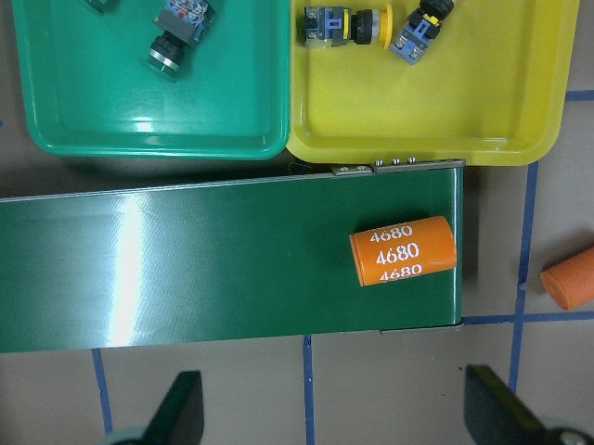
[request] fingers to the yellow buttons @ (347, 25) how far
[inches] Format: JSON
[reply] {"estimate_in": 12.3}
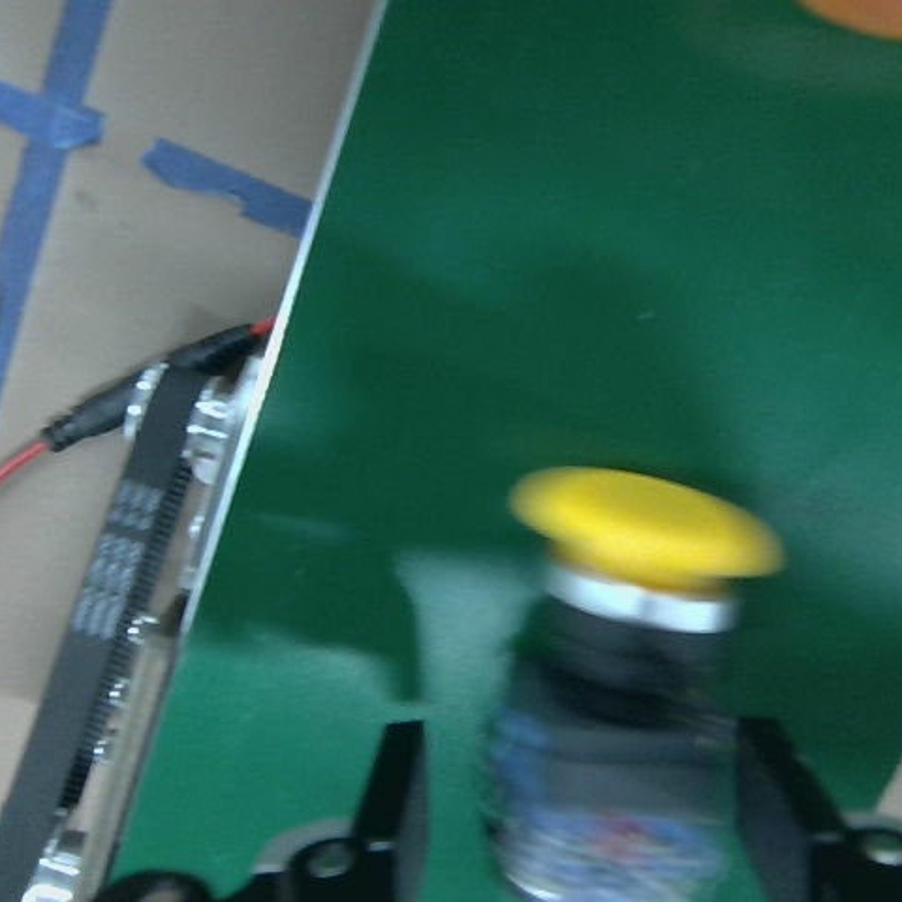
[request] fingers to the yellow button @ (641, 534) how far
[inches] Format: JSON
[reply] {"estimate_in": 1.8}
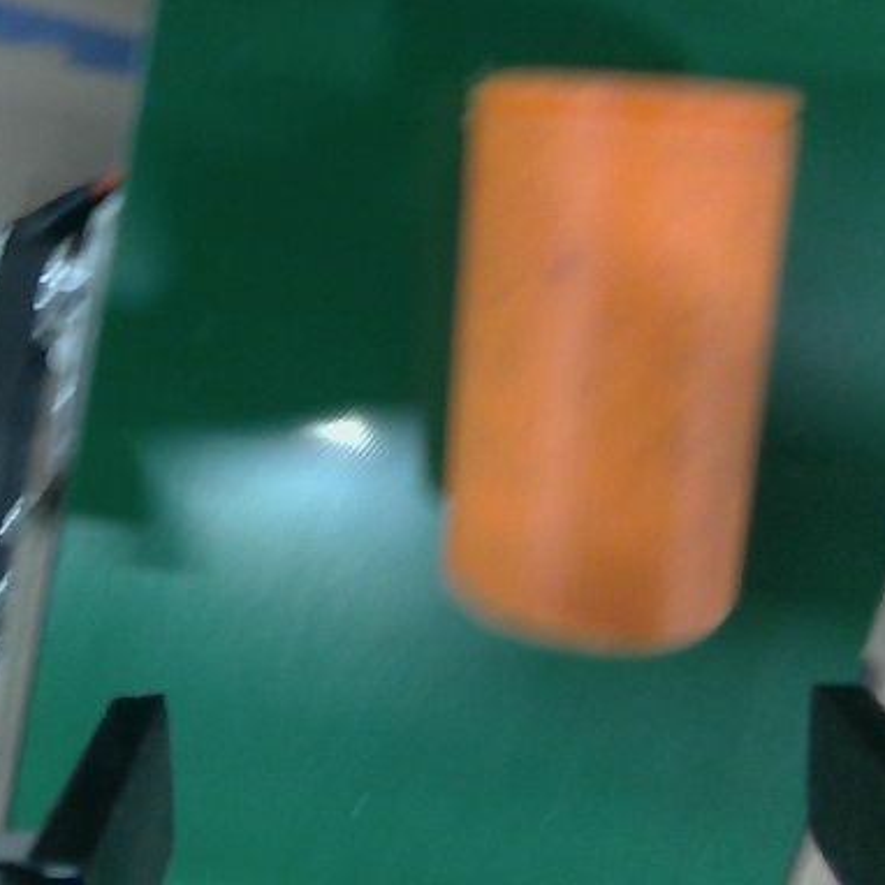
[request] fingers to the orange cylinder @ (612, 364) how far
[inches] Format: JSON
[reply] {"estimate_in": 2.2}
